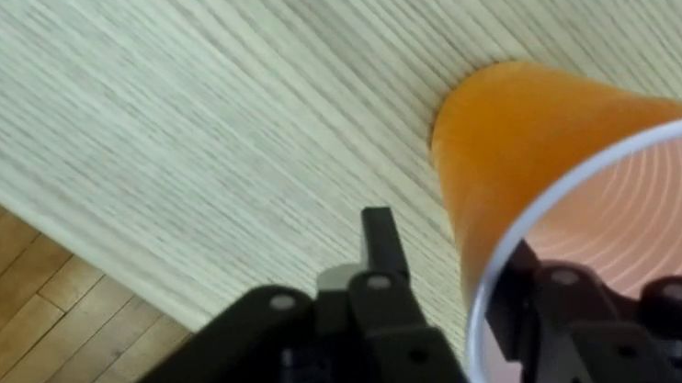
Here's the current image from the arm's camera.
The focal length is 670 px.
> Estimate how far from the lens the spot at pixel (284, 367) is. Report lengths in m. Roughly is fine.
I'd estimate 0.12 m.
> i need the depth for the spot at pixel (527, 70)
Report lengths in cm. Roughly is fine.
The camera is 22 cm from the spot at pixel (527, 70).
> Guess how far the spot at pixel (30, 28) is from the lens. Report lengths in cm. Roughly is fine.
21 cm, roughly.
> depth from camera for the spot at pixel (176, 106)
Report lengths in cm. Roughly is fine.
Close to 23 cm.
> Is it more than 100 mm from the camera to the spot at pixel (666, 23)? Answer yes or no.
yes
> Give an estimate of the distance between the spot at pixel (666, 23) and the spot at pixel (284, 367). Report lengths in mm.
Straight line: 200 mm.
